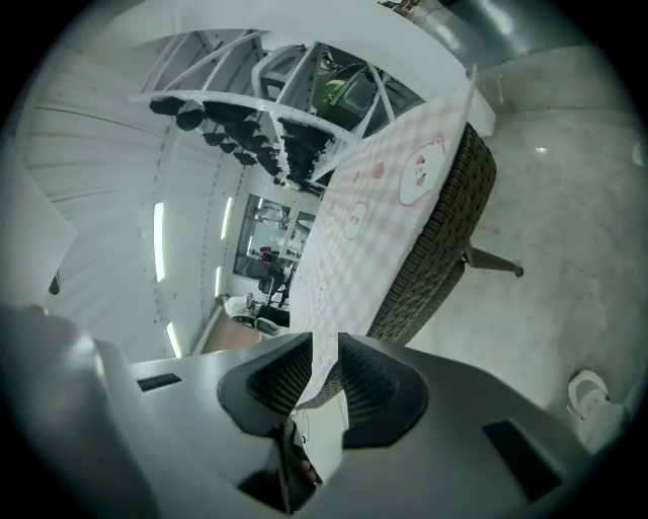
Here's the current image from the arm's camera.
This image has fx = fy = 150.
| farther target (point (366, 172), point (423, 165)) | point (366, 172) |
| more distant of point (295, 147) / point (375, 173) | point (295, 147) |
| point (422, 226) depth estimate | 126 mm |
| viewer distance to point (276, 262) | 4732 mm |
